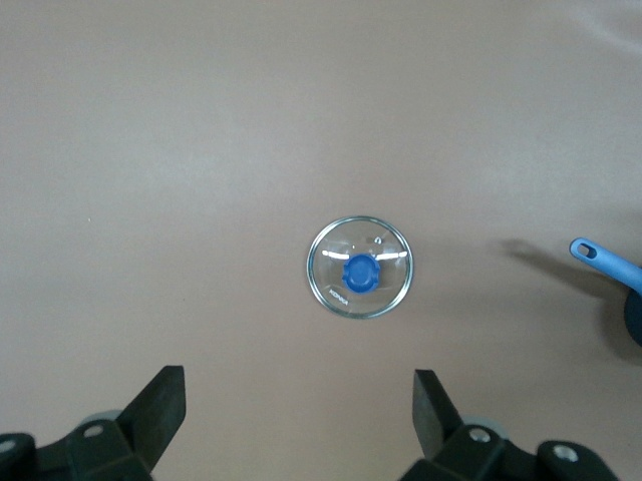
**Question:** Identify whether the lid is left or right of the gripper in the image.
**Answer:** right

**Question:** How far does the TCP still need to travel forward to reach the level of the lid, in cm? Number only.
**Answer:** 42.3

